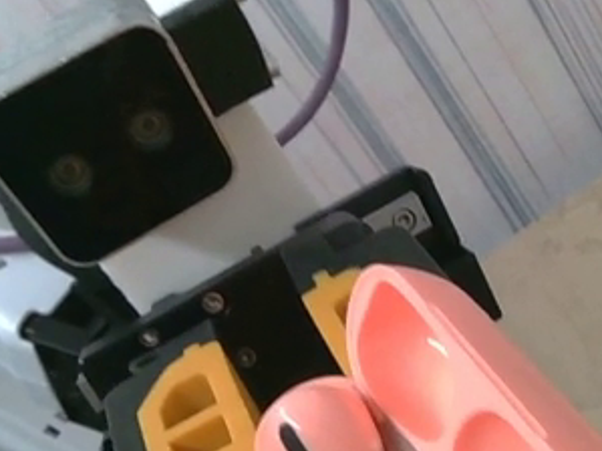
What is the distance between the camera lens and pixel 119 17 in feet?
0.485

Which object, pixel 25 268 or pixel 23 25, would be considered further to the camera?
pixel 23 25

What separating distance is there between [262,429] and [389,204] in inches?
3.39

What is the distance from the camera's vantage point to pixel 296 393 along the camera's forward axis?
0.366 feet

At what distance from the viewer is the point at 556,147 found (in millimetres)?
749

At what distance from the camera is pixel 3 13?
654 mm

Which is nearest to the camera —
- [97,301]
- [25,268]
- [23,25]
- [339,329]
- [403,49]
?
[339,329]

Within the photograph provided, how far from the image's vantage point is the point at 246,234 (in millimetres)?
187

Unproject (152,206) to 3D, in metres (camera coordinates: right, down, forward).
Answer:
(-0.030, -0.004, 0.162)

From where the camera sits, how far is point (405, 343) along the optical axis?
0.369ft

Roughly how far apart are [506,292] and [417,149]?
0.165 meters

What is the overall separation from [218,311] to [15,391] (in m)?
0.273

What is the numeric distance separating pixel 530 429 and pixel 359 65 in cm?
64.0

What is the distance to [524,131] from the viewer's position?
0.741m

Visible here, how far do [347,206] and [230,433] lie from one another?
2.85 inches

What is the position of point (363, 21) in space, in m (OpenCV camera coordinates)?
(0.054, -0.174, 0.689)

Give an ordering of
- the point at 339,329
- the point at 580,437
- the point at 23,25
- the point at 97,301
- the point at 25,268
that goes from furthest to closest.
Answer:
1. the point at 23,25
2. the point at 25,268
3. the point at 97,301
4. the point at 339,329
5. the point at 580,437

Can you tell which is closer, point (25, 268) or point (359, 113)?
point (25, 268)

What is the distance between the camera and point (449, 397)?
0.327 ft

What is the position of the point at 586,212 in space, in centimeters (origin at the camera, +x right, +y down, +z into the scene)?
(23.9, -1.0, 66.2)

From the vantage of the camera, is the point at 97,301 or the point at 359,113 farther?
the point at 359,113

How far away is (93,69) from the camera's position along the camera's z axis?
14.6cm

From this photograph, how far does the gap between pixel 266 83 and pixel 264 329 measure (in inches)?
2.14
